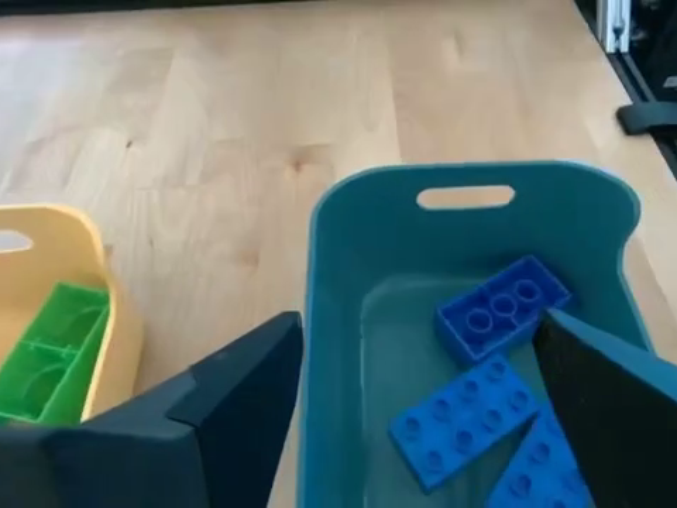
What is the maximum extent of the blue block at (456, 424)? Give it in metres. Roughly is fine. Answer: 0.06 metres or so.
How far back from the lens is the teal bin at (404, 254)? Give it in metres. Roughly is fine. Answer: 0.25 metres from the camera.
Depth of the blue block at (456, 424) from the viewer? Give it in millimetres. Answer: Looks like 199 millimetres.
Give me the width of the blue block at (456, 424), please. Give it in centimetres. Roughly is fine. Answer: Around 3 centimetres across.
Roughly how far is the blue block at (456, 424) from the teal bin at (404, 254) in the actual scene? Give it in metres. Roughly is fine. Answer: I'd say 0.09 metres.
